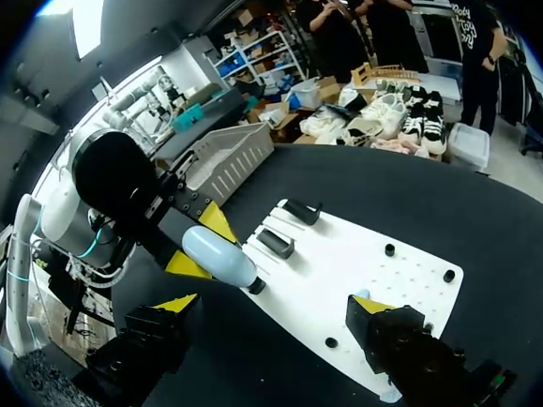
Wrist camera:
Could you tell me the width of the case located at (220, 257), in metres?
0.023 metres.
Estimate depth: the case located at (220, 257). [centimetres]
11.5 centimetres.
